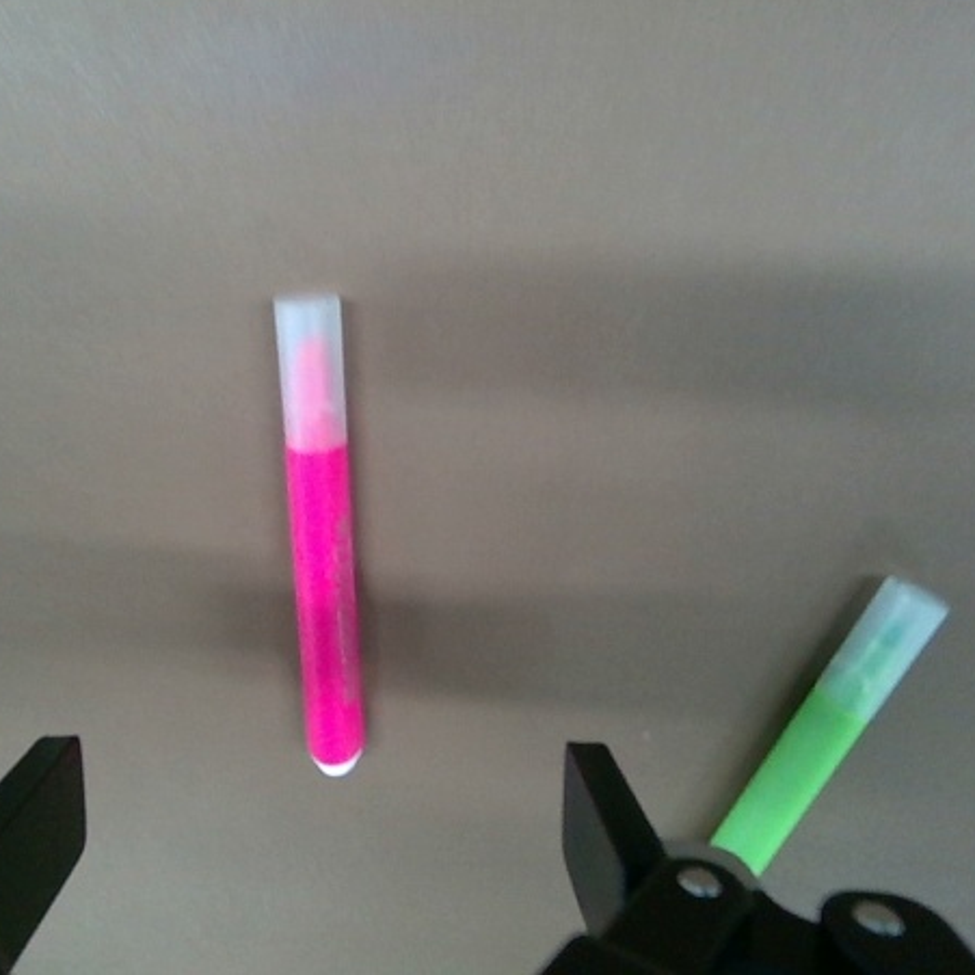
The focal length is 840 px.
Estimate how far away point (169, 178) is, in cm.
19.3
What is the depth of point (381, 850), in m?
0.255
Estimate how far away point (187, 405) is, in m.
0.211
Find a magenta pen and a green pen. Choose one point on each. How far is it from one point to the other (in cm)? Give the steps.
Magenta pen: at (318, 584), depth: about 21.5 cm
Green pen: at (826, 727), depth: about 22.0 cm
Offset across the image: about 14.0 cm
Depth offset = 22.0 - 21.5 = 0.5 cm
Straight-line distance = sqrt(offset across the image^2 + depth offset^2) = sqrt(14.0^2 + 0.5^2) = 14.0 cm
